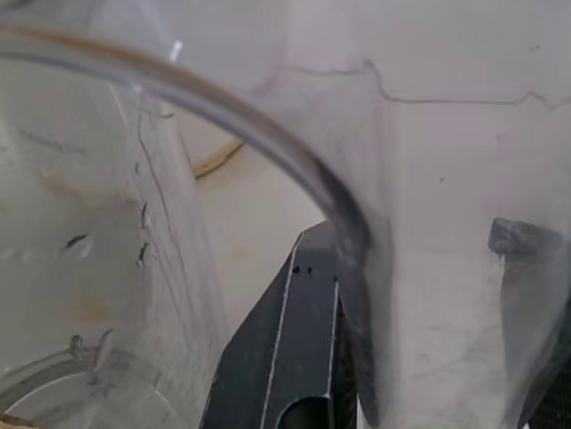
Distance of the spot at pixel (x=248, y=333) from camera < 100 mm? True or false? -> True.
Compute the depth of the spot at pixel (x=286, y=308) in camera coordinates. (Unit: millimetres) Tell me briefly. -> Approximately 70 mm.
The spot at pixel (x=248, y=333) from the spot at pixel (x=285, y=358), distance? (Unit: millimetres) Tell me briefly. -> 5 mm or so.
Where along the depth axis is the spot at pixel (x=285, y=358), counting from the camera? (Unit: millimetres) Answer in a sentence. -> It's 65 mm away.
